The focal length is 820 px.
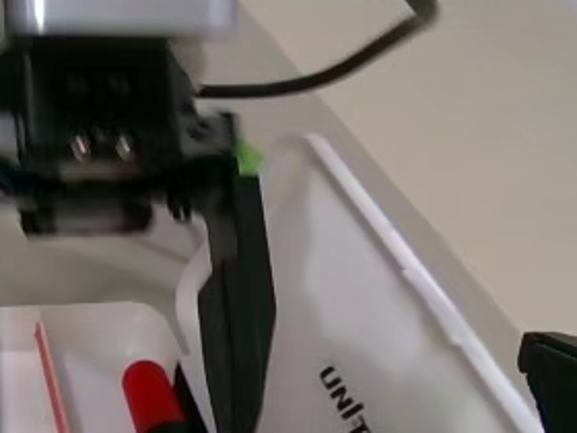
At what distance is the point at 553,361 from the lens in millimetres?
100

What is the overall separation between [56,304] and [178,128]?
15.9 centimetres

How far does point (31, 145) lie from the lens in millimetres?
181

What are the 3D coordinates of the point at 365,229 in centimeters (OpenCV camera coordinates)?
(2.2, 0.4, 24.6)

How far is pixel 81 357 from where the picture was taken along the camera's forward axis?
0.991 ft

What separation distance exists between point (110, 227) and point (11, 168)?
4.1 centimetres

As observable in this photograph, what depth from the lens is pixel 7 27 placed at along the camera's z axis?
142 millimetres

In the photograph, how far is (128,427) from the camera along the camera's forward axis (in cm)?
28.0

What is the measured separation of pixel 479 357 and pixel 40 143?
0.117 m

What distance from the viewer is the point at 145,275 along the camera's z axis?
353 millimetres

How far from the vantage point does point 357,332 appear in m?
0.240

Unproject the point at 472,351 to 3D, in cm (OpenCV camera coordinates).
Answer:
(4.5, 3.4, 20.4)

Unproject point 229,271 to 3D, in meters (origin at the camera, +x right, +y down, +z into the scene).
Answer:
(-0.016, 0.014, 0.211)

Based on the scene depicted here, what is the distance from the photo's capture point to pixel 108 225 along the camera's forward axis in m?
0.222

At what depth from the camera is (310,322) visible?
0.256m

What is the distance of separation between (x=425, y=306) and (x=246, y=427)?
0.191 ft
